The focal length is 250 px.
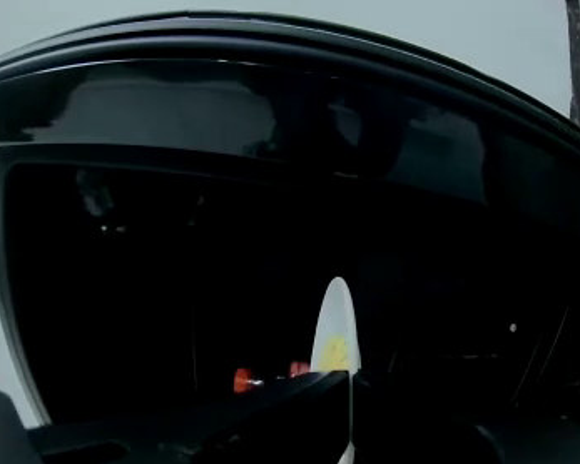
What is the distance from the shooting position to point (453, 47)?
0.364 metres

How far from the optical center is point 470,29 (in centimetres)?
34.6

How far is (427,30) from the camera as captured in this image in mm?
362

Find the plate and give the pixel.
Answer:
[336,321]

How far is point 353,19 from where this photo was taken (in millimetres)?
377

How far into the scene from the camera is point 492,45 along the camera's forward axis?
0.348m

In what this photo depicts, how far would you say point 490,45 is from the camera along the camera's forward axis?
1.145 feet
